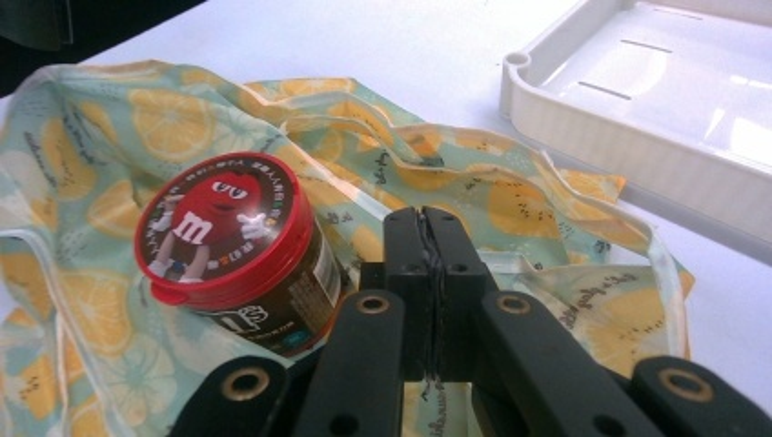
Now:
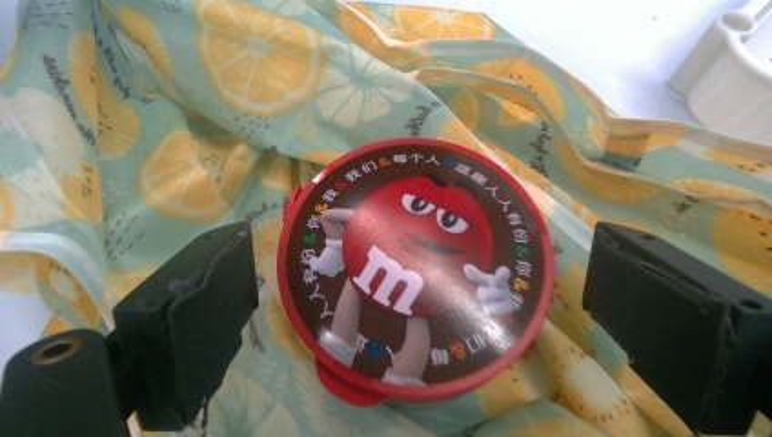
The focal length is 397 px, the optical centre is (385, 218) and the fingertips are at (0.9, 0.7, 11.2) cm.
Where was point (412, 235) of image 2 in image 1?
[212, 203]
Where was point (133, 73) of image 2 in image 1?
[96, 147]
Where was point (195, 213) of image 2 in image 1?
[125, 232]
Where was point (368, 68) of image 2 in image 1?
[240, 119]
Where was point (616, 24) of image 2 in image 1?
[467, 72]
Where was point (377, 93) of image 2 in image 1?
[249, 136]
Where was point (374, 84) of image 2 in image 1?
[246, 130]
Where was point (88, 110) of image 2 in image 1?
[53, 165]
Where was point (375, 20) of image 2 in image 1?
[264, 92]
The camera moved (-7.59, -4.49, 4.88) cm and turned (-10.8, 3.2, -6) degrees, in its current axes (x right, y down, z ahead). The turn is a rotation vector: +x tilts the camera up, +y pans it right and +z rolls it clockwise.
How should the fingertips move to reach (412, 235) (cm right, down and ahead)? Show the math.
Same point in image 1: (212, 203)
Lens distortion: small
With the camera's turn undone = (212, 203) rotated by (10.8, -3.2, 6) degrees = (186, 105)
Disparity in x = 186 - 412 = -226 px
Pixels from centre = 186 - 385 = -199 px
Depth = (focal length * move right - pixels from centre * move ahead) / disparity = (397 * (-7.59) - (-199) * 4.88) / (-226) = (-3013.23 - (-971.12)) / (-226) = -2042.11 / (-226) = 9.0 cm
Right of the camera = (x - centre x) * depth / focal length = (412 - 385) * 9.0 / 397 = 0.6 cm
Down from the camera = (y - centre y) * depth / focal length = (235 - 218) * 9.0 / 397 = 0.4 cm
Offset = (right, down, depth) - fingertips = (0.6, 0.4, 9.0) - (0.9, 0.7, 11.2) = (-0.3, -0.3, -2.2) cm
Would the fingertips close on that exact spot? yes
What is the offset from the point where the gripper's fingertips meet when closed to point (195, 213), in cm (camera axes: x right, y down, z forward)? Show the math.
Same point in image 1: (125, 232)
Lens distortion: small
With the camera's turn undone = (125, 232) rotated by (10.8, -3.2, 6) degrees = (91, 126)
Disparity in x = 91 - 195 = -104 px
Pixels from centre = 91 - 385 = -294 px
Depth = (focal length * move right - pixels from centre * move ahead) / disparity = (397 * (-7.59) - (-294) * 4.88) / (-104) = (-3013.23 - (-1434.72)) / (-104) = -1578.51 / (-104) = 15.2 cm
Right of the camera = (x - centre x) * depth / focal length = (195 - 385) * 15.2 / 397 = -7.3 cm
Down from the camera = (y - centre y) * depth / focal length = (213 - 218) * 15.2 / 397 = -0.2 cm
Offset = (right, down, depth) - fingertips = (-7.3, -0.2, 15.2) - (0.9, 0.7, 11.2) = (-8.2, -0.9, 4.0) cm
Would the fingertips close on that exact spot? no
